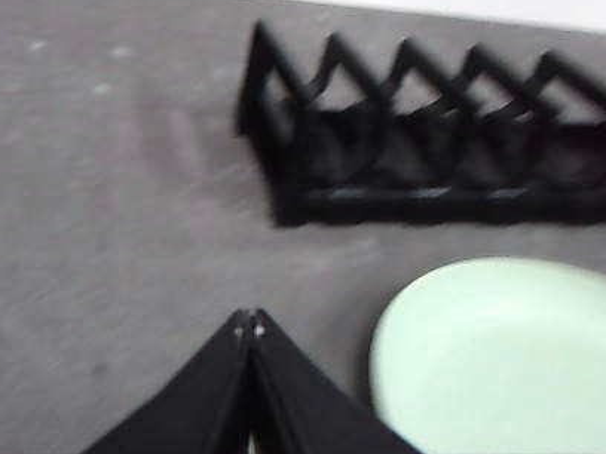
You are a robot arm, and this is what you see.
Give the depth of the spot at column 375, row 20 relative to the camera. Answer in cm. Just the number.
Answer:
74.3
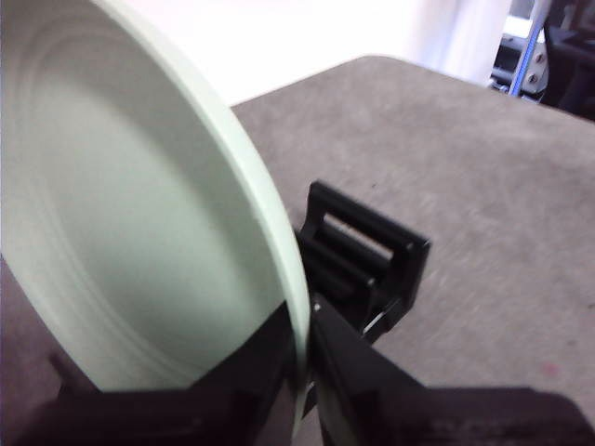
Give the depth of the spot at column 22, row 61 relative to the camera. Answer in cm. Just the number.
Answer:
14.6
